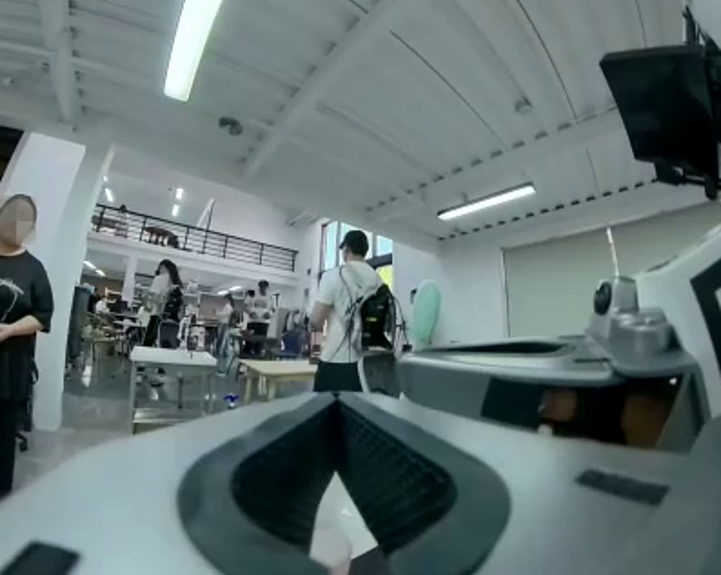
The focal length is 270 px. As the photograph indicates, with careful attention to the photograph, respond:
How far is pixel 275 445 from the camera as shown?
7.4cm

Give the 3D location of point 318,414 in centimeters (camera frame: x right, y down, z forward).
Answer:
(-1.4, 4.6, 9.4)

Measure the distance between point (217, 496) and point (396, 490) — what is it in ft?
0.17

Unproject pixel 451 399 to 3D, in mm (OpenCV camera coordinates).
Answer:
(41, 51, 118)

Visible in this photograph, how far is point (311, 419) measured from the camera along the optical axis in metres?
0.09

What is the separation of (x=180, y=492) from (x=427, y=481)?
61mm

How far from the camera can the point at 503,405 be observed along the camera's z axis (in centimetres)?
10.3

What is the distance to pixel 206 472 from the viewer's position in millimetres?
57

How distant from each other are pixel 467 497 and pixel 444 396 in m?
0.07

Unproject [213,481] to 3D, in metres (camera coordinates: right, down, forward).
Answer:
(-0.034, 0.048, 0.054)

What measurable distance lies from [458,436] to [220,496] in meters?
0.07

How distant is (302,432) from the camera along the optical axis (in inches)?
3.35

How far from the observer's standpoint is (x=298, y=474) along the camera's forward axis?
84 millimetres

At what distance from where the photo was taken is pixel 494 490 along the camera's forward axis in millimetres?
53

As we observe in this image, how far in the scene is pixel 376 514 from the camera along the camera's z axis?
82 millimetres

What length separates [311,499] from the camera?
8.9cm
